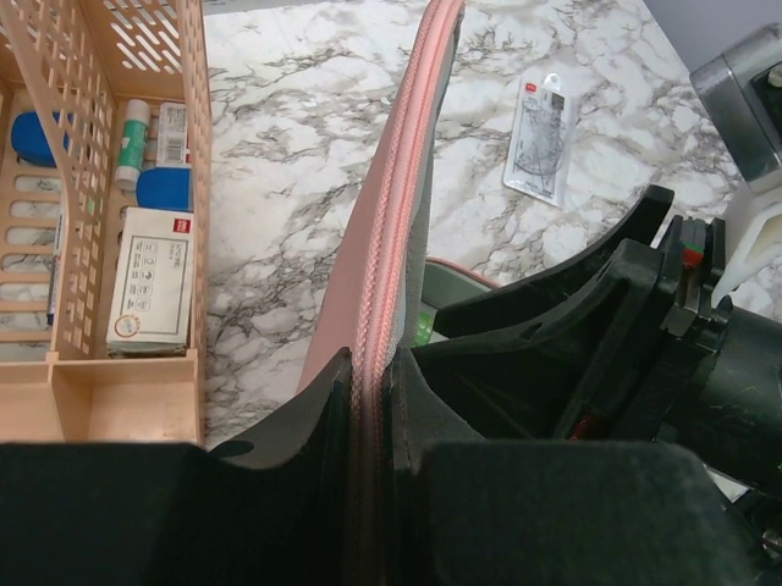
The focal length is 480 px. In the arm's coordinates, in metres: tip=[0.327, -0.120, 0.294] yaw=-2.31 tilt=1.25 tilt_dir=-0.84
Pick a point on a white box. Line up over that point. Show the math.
White box: at (153, 286)
Where the gripper would land: (372, 358)
Error right in the image ≈ -0.114 m
Error up in the image ≈ 0.104 m
Image right, in the arm's axes = (cos(yaw), sin(yaw)) = (cos(-2.31), sin(-2.31)) = (-0.674, -0.739)
Image up, in the arm's axes = (-sin(yaw), cos(yaw)) = (0.739, -0.674)
Move = error right * image right + error up * image up = -0.114 * (-0.674, -0.739) + 0.104 * (0.739, -0.674) = (0.154, 0.014) m
Goal = tip + move = (0.327, -0.120) + (0.154, 0.014) = (0.481, -0.106) m
Distance to move = sqrt(0.154^2 + 0.014^2) = 0.155 m
Lined up before moving (within 0.02 m)? 0.155 >= 0.02, so no
